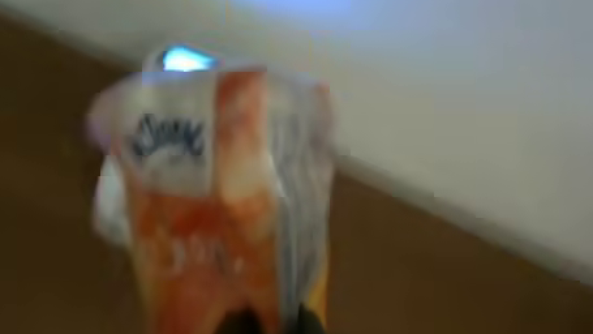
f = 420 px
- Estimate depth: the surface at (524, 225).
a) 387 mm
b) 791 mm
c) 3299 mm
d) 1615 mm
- a)
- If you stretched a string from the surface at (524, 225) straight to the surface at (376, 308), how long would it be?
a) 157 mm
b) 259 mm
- a)
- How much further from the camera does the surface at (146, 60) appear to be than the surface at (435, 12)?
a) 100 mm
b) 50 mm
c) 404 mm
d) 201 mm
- a)
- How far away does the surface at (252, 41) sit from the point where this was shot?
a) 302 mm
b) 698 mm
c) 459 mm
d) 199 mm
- a)
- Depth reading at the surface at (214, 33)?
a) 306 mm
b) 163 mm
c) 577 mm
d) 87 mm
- a)
